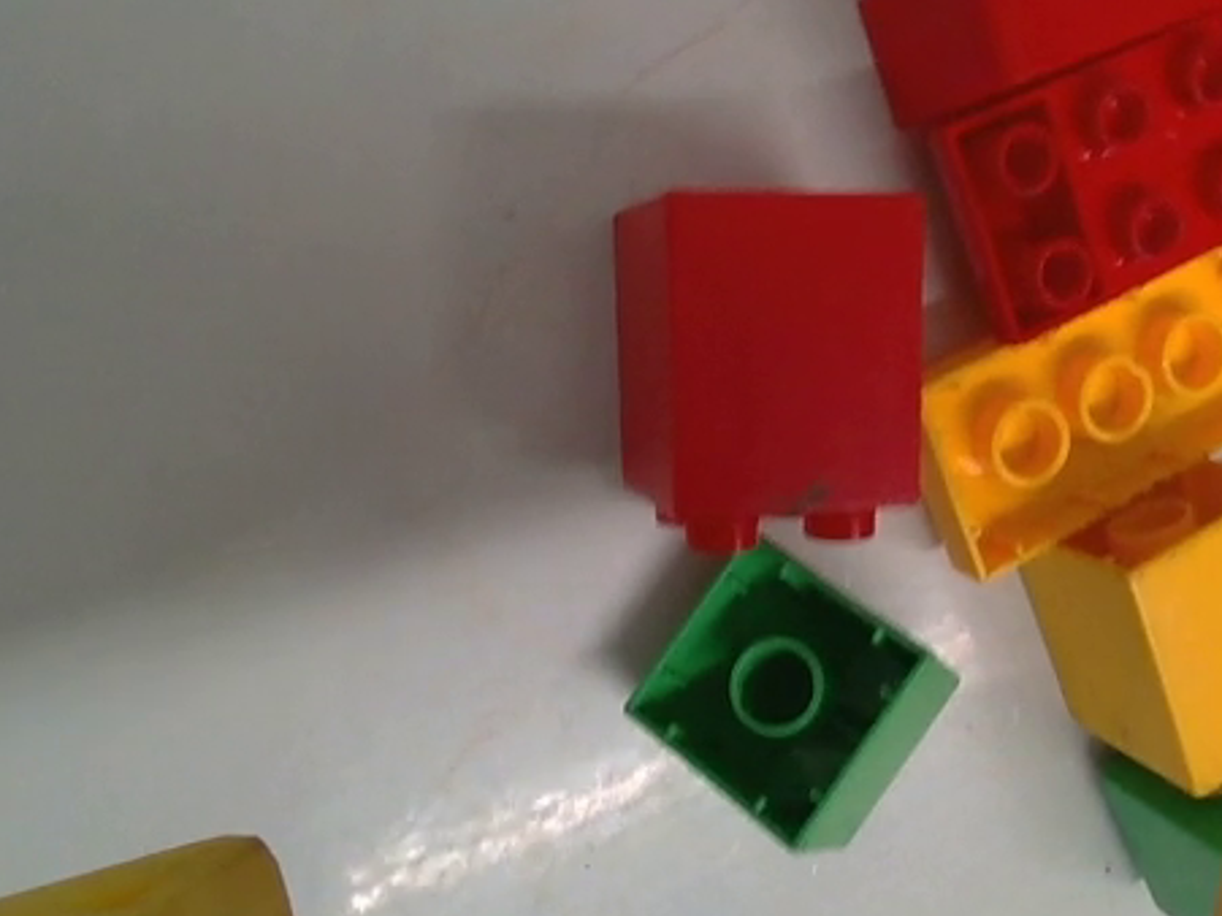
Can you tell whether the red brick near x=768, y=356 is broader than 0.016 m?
Yes
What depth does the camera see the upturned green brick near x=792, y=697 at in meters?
0.147 m
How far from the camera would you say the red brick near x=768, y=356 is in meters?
0.122 m
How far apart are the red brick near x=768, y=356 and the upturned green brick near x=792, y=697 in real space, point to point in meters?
0.051 m
